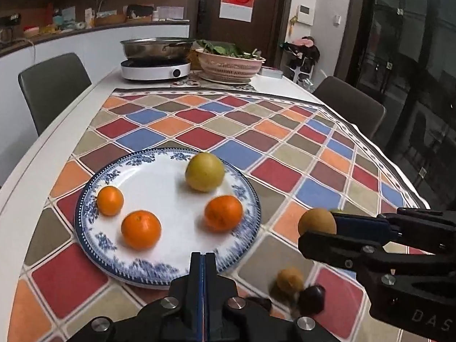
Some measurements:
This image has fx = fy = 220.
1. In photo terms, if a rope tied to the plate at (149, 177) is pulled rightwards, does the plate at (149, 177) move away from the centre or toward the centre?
toward the centre
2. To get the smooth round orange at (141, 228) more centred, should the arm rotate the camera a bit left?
yes
